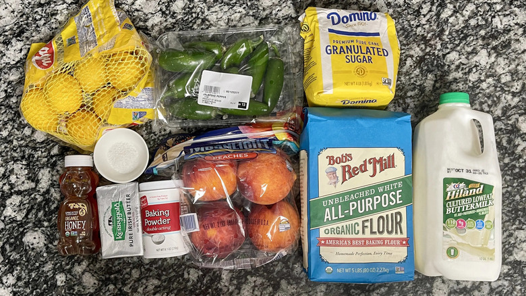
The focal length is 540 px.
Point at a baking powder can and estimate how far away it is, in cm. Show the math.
Position in the image: (161, 219)
Edge pixels: (158, 181), (164, 257)
Apparent span = sqrt((164 - 158)**2 + (257 - 181)**2) = 76 px
True span ~ 10.4 cm
Distance from the camera = focal length * true span / apparent span = 540 * 10.4 / 76 = 73.9 cm
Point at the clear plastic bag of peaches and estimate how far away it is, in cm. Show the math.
Position in the image: (239, 194)
Edge pixels: (237, 267), (239, 127)
Apparent span = sqrt((239 - 237)**2 + (267 - 127)**2) = 140 px
True span ~ 19.0 cm
Distance from the camera = focal length * true span / apparent span = 540 * 19.0 / 140 = 73.3 cm
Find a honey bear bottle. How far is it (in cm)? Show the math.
Position in the image: (78, 208)
Edge pixels: (78, 155), (78, 254)
Apparent span = 254 - 155 = 99 px
True span ~ 13.7 cm
Distance from the camera = focal length * true span / apparent span = 540 * 13.7 / 99 = 74.7 cm
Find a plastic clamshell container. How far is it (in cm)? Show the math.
Position in the image: (226, 41)
Edge pixels: (156, 79), (301, 68)
Apparent span = sqrt((301 - 156)**2 + (79 - 68)**2) = 145 px
True span ~ 20.5 cm
Distance from the camera = focal length * true span / apparent span = 540 * 20.5 / 145 = 76.3 cm
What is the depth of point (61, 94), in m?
0.720
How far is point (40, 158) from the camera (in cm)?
78.1
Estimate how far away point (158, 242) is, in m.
0.738
